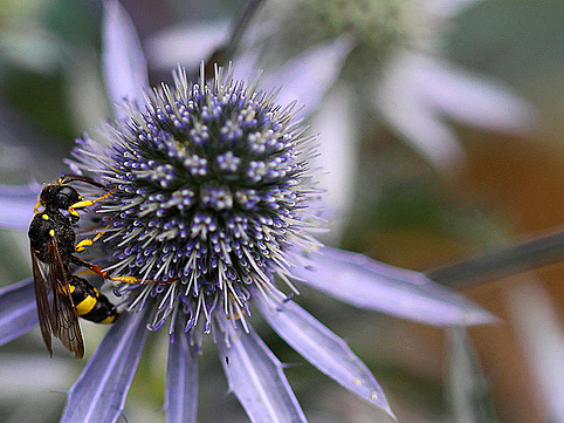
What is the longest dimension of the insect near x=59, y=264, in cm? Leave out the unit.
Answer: 1.3
